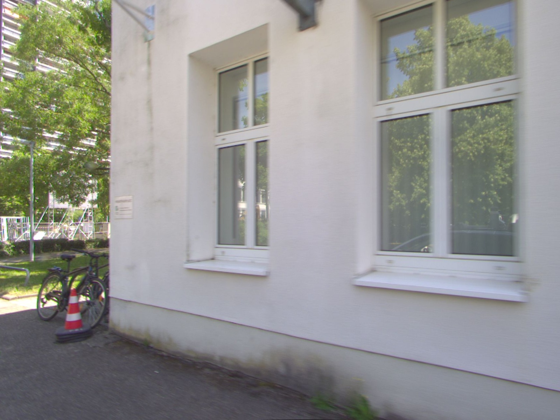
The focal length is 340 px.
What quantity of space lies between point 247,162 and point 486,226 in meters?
2.50

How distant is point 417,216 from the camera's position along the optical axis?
3280 millimetres

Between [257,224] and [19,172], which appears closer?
[257,224]

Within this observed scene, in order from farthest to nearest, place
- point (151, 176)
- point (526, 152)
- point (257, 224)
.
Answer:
1. point (151, 176)
2. point (257, 224)
3. point (526, 152)

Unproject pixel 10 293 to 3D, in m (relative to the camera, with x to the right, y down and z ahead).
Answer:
(-5.43, 1.63, 7.30)

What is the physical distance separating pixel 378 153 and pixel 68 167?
67.9 ft

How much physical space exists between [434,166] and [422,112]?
0.46 meters

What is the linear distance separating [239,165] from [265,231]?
1.55m

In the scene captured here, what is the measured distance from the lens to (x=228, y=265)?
392 cm

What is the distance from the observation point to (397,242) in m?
3.39

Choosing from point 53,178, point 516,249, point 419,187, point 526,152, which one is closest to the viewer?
point 526,152

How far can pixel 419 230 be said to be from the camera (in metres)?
3.24

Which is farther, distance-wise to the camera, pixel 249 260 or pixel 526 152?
pixel 249 260

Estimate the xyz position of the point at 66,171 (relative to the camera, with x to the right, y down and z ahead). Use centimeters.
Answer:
(-1248, -216, 2110)

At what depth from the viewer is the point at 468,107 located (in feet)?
8.61

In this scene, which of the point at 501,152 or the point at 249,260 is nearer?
the point at 501,152

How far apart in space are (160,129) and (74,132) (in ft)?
51.1

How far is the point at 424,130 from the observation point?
3.26 metres

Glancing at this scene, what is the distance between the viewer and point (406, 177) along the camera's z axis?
3.35m

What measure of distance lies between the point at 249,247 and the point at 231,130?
1.49 metres

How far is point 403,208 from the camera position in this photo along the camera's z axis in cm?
336

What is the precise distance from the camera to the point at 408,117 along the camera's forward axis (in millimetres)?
2888

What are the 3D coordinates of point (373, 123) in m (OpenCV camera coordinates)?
(0.85, -0.75, 3.04)
